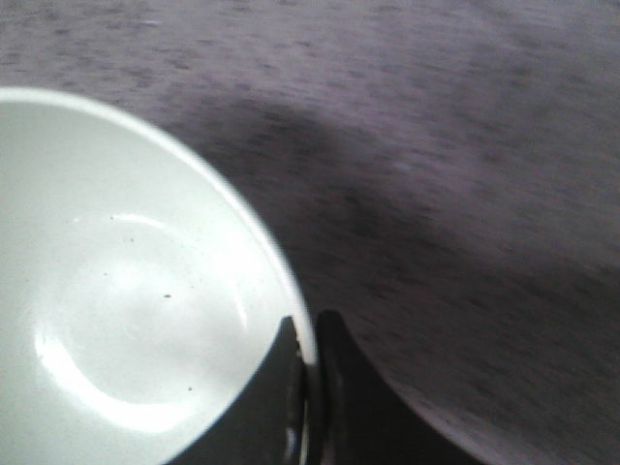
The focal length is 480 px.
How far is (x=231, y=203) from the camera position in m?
0.119

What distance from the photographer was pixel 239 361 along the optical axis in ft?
0.468

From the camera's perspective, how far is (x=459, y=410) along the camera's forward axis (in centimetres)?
17.3

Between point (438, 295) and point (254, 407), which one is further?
point (438, 295)

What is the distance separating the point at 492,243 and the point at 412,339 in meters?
0.045

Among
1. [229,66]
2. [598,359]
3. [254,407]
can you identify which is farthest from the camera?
[229,66]

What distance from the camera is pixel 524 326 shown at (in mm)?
170

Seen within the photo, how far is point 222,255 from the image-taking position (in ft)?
0.457

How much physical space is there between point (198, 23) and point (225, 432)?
0.169m

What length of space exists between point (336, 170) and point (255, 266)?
0.212ft

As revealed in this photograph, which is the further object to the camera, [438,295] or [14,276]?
[438,295]

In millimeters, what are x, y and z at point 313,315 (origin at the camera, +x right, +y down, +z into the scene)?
(2, 36, 184)

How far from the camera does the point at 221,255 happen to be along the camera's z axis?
0.457ft

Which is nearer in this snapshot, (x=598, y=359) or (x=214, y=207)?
(x=214, y=207)

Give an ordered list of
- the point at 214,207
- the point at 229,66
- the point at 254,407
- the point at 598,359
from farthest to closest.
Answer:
the point at 229,66 > the point at 598,359 > the point at 214,207 > the point at 254,407

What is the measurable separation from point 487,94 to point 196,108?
0.112m

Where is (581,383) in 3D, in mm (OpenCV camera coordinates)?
(95, 56, 167)

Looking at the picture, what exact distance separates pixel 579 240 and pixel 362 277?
0.250 feet

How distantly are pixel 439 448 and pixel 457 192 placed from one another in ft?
0.411

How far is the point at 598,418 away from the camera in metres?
0.165

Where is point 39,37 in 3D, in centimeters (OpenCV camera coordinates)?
(-11.4, -7.8, 20.5)

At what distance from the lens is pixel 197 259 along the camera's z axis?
144 millimetres

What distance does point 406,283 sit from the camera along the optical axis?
6.98 inches
